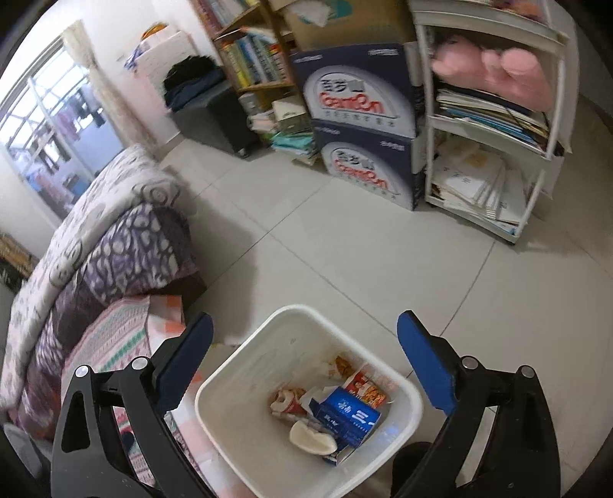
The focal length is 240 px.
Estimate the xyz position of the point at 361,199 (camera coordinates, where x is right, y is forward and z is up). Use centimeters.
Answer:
(18.0, 75.5, 16.7)

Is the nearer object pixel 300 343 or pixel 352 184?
pixel 300 343

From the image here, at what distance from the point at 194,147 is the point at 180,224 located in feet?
5.016

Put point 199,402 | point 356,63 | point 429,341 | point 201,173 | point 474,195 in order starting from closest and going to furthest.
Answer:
1. point 429,341
2. point 199,402
3. point 356,63
4. point 474,195
5. point 201,173

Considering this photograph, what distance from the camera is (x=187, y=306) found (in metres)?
0.697

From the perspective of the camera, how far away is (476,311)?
0.442 metres

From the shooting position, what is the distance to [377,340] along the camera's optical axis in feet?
1.614

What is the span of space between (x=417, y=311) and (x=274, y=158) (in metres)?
0.939

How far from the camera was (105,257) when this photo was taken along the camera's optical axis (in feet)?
1.457

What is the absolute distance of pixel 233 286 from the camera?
707 mm

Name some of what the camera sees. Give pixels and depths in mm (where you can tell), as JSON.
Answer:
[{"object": "white shelf rack", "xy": [494, 126]}, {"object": "blue carton", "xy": [347, 418], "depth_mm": 339}, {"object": "tiled floor", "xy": [364, 249], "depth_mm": 641}, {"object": "paper cup", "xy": [312, 439], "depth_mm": 313}]

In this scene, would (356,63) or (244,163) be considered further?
(244,163)

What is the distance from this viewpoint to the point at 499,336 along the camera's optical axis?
383 mm

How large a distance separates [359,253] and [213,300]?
1.544 feet

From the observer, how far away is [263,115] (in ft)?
3.054

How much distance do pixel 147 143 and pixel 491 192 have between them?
2.630 metres

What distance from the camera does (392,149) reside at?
540mm

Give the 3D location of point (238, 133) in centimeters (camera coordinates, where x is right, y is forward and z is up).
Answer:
(-35.0, 107.0, 60.1)
